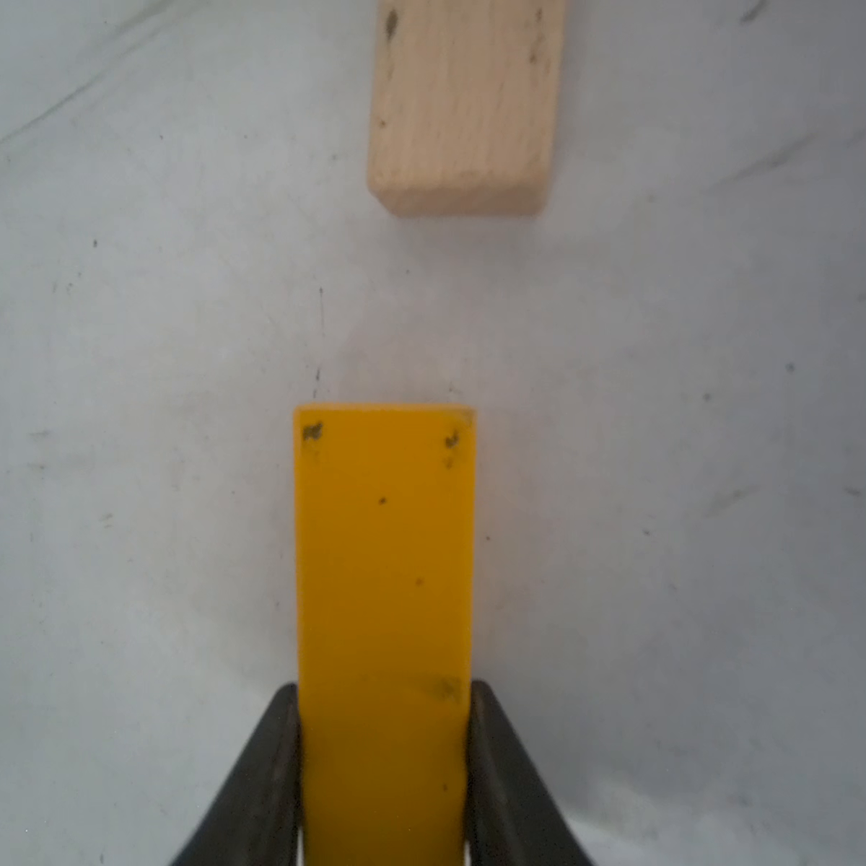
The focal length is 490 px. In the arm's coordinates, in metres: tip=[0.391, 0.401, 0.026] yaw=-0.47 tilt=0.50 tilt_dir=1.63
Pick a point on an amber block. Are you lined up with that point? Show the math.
Amber block: pixel (386, 553)
Spot straight below the gripper: (388, 710)
Error right in the picture: about 0.003 m
Error up in the picture: about 0.033 m
Picture right, in the arm's axes = (cos(yaw), sin(yaw)) = (cos(-0.47), sin(-0.47)) = (0.892, -0.453)
Picture up, in the arm's axes = (-sin(yaw), cos(yaw)) = (0.453, 0.892)
Move = error right * picture right + error up * picture up = 0.003 * (0.892, -0.453) + 0.033 * (0.453, 0.892) = (0.018, 0.028) m
Goal = tip + move = (0.391, 0.401) + (0.018, 0.028) = (0.409, 0.429) m
Distance to move = sqrt(0.018^2 + 0.028^2) = 0.033 m
Lined up (within 0.02 m)? 0.033 >= 0.02, so no
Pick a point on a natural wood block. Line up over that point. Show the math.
Natural wood block: pixel (462, 106)
Spot straight below the gripper: (388, 710)
Error right in the picture: about 0.015 m
Error up in the picture: about 0.098 m
Picture right, in the arm's axes = (cos(yaw), sin(yaw)) = (cos(-0.47), sin(-0.47)) = (0.892, -0.453)
Picture up, in the arm's axes = (-sin(yaw), cos(yaw)) = (0.453, 0.892)
Move = error right * picture right + error up * picture up = 0.015 * (0.892, -0.453) + 0.098 * (0.453, 0.892) = (0.058, 0.081) m
Goal = tip + move = (0.391, 0.401) + (0.058, 0.081) = (0.449, 0.482) m
Distance to move = sqrt(0.058^2 + 0.081^2) = 0.100 m
Lined up to begin with (within 0.02 m)? 0.100 >= 0.02, so no
